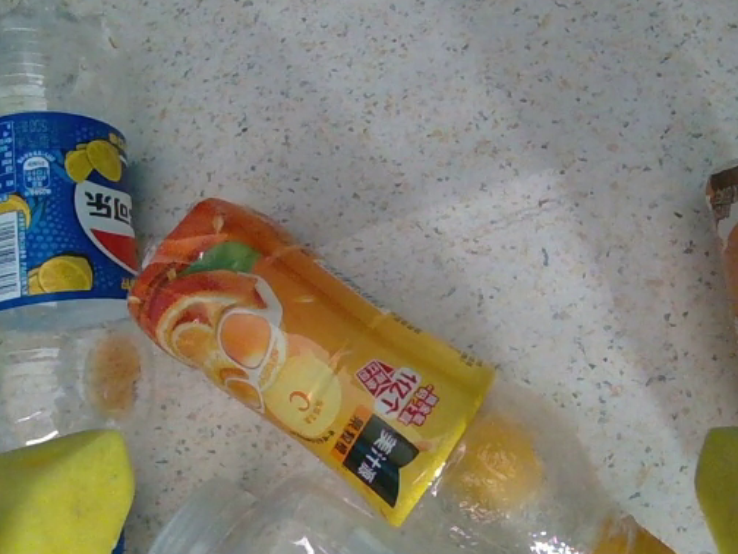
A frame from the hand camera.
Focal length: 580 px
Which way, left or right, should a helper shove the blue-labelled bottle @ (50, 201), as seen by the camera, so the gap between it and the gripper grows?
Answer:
Left
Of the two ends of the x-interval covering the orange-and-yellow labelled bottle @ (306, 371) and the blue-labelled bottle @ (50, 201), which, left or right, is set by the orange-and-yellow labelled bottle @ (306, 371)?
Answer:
Right
